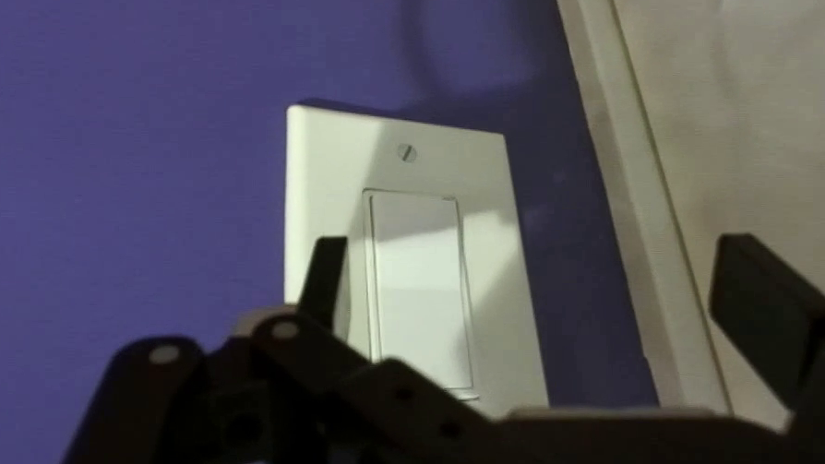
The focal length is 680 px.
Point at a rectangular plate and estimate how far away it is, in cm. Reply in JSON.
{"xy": [496, 281], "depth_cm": 21.5}
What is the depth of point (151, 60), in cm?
20.9
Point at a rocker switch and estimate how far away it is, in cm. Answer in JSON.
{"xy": [417, 291], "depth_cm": 20.4}
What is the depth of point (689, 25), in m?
0.237
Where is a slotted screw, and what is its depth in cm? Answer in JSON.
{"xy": [408, 151], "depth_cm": 22.5}
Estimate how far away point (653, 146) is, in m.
0.249
